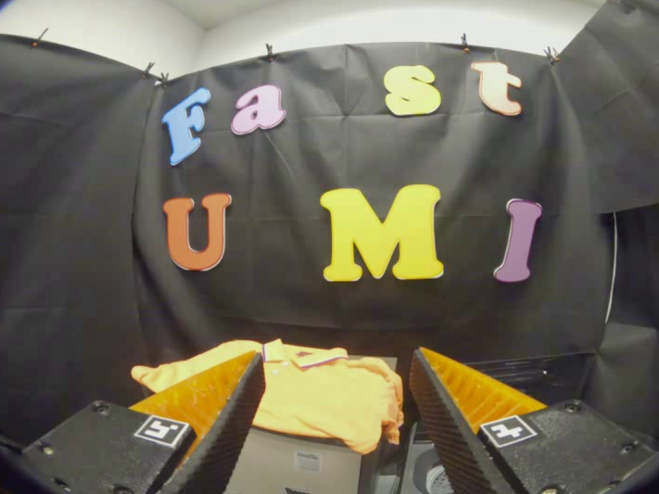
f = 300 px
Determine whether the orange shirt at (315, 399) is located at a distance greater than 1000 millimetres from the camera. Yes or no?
no
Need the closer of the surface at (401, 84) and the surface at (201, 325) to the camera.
the surface at (401, 84)
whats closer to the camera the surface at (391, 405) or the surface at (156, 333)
the surface at (391, 405)
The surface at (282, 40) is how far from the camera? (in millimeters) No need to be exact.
1086 millimetres
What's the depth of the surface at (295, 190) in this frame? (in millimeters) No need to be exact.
936 millimetres
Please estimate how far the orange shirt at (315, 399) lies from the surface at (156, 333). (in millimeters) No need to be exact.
1009 millimetres
